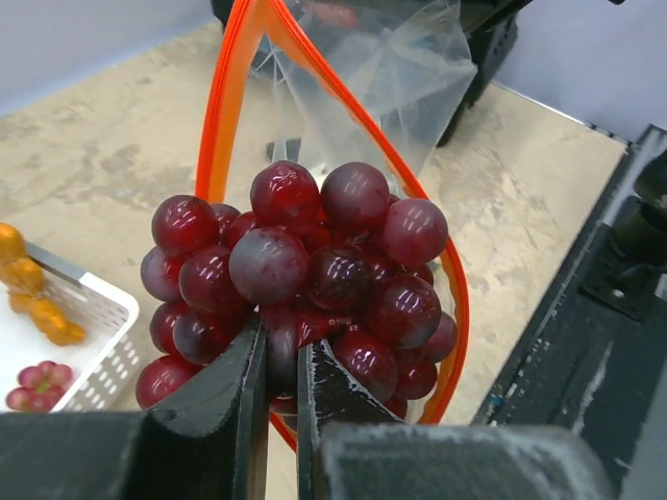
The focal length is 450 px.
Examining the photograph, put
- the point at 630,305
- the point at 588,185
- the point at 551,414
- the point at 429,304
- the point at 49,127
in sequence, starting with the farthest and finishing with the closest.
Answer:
1. the point at 588,185
2. the point at 49,127
3. the point at 630,305
4. the point at 551,414
5. the point at 429,304

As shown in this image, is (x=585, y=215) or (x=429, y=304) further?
(x=585, y=215)

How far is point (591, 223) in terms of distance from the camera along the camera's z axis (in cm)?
59.2

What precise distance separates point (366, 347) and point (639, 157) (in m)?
0.738

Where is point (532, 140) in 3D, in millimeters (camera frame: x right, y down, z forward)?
(297, -165, 690)

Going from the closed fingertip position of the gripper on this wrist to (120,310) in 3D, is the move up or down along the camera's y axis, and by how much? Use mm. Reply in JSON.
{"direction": "down", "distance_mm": 26}

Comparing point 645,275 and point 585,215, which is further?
point 585,215

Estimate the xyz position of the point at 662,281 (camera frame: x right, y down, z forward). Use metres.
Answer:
(0.382, 0.037, 0.539)

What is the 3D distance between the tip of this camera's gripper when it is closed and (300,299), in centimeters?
2.2

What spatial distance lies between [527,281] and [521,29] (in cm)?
47.7

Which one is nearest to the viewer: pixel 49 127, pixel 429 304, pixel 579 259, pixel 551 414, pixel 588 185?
pixel 429 304

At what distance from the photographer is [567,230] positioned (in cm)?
58.3

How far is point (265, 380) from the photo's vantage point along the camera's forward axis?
3.57 inches

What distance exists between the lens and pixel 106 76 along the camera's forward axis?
2.213 feet

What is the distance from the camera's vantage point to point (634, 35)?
68.1 cm

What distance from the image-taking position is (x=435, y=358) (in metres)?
0.148

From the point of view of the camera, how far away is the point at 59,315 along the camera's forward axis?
0.378 m

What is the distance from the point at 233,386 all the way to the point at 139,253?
44.4 cm

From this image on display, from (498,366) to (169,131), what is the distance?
0.507 m

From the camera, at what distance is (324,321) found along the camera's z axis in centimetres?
12.7

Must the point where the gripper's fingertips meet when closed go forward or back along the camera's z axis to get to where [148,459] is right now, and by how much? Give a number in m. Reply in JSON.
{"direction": "back", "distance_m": 0.116}

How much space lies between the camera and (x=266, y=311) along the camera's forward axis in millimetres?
130

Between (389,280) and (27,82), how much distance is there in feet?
2.340

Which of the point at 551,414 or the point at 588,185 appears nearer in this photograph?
the point at 551,414

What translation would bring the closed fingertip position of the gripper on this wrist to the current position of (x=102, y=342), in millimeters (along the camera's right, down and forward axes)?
(-205, 63, 268)

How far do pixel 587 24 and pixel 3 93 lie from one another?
34.11 inches

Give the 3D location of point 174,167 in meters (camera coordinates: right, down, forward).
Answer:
(-0.207, -0.107, 0.572)
